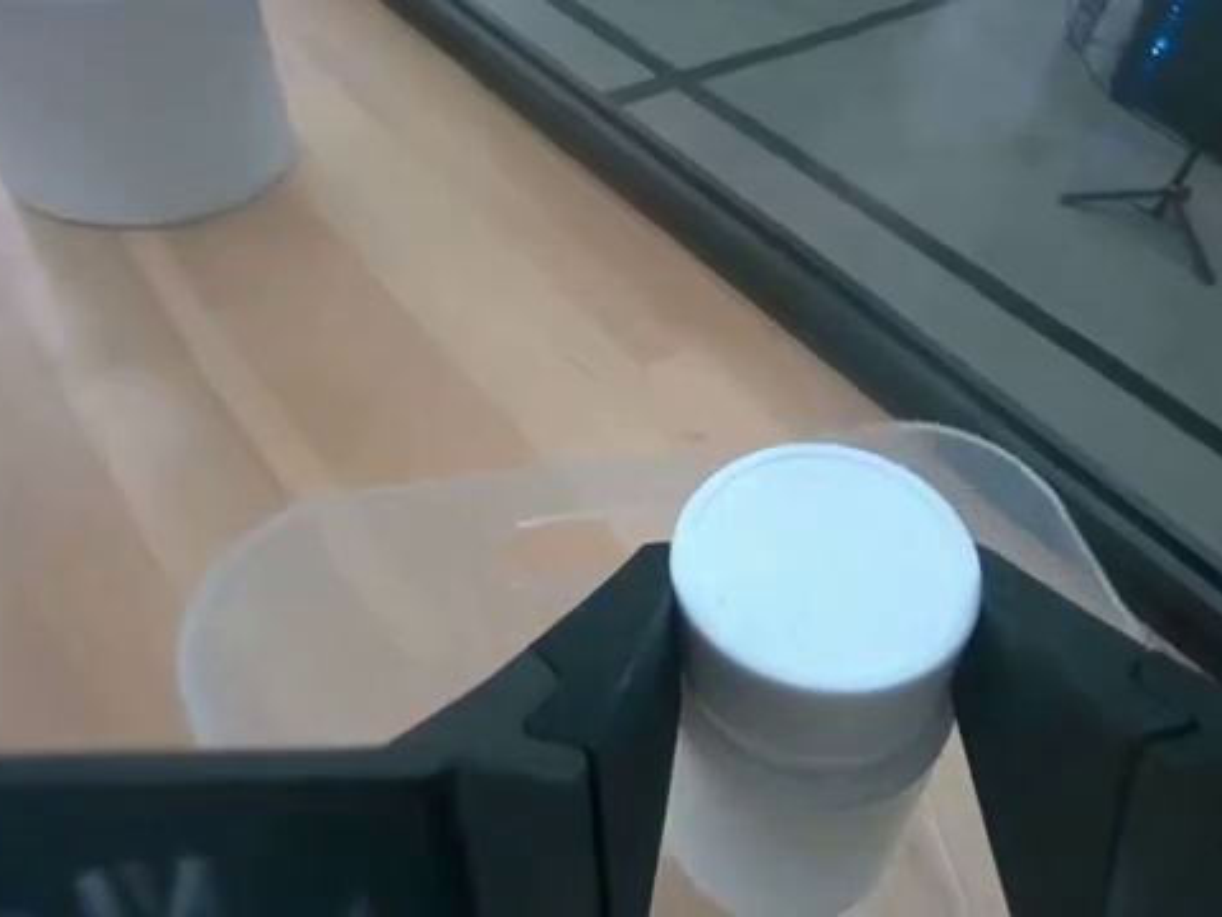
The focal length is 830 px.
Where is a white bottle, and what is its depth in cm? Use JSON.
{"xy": [823, 559], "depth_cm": 9.4}
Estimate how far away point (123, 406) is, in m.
0.228
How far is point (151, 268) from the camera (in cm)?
26.3
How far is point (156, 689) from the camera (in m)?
0.182
